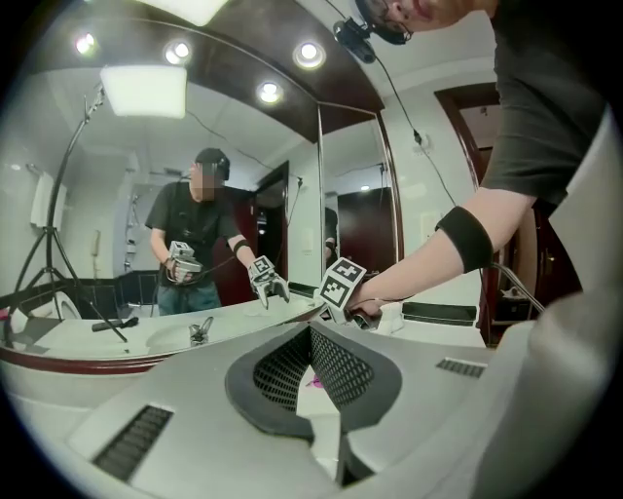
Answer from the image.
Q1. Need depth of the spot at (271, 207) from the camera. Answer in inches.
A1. approximately 56.6 inches

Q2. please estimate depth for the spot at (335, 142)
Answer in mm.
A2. approximately 894 millimetres

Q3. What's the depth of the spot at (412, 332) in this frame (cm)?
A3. approximately 47.9 centimetres

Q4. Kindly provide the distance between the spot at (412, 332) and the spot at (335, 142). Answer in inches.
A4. approximately 46.7 inches

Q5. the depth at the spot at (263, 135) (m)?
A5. approximately 1.080 metres

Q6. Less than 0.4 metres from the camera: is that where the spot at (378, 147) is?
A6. no

